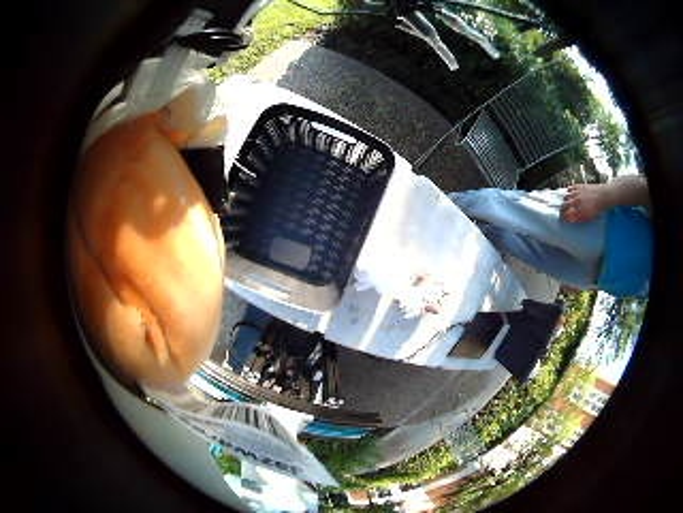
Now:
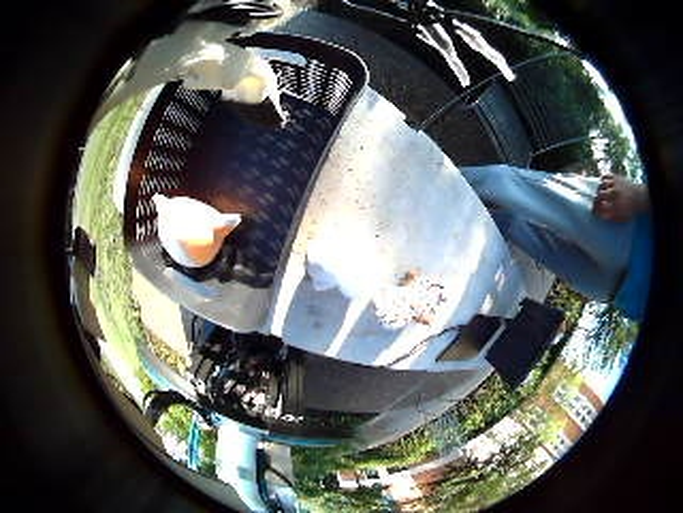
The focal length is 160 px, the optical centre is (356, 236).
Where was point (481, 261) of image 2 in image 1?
[476, 268]
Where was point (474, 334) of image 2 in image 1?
[479, 331]
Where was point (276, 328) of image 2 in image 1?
[322, 325]
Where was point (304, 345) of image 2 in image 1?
[342, 339]
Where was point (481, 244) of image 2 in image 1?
[474, 254]
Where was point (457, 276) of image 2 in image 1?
[457, 280]
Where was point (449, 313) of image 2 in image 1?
[454, 309]
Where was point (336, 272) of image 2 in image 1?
[372, 276]
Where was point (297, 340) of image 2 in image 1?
[338, 334]
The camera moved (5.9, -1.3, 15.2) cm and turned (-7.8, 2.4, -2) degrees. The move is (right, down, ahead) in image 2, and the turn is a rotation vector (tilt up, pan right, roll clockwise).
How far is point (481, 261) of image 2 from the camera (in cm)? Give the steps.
Same point in image 1: (476, 268)
Lens distortion: too large to triangulate
Estimated depth ≈ 41.9 cm
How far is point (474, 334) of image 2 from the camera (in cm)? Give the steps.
Same point in image 1: (479, 331)
Lens distortion: too large to triangulate
Estimated depth ≈ 49.5 cm
